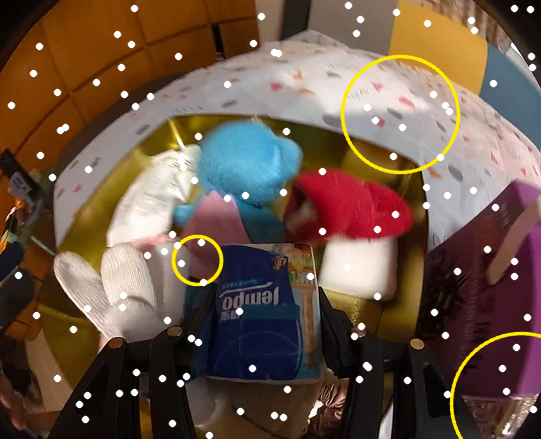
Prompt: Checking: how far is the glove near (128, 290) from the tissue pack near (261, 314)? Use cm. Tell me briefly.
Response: Around 7.4 cm.

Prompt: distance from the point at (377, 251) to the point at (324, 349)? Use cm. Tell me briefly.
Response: Estimated: 7.9 cm.

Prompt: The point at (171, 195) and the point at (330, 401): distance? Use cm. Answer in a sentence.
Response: I'd say 19.6 cm.

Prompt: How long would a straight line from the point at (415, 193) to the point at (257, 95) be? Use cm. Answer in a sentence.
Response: It comes to 29.8 cm.

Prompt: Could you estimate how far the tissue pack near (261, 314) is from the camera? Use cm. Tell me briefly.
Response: Roughly 9.0 cm from the viewpoint.

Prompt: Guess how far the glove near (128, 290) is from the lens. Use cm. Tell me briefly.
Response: Looks like 9.4 cm.

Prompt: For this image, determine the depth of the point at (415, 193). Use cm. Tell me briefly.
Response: Somewhere near 13.0 cm.

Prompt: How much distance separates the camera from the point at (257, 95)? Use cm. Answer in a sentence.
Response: It's about 29.7 cm away.

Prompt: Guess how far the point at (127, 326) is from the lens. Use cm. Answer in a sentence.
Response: The camera is 8.1 cm from the point at (127, 326).

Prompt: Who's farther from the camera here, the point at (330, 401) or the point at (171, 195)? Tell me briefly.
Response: The point at (171, 195), by depth.

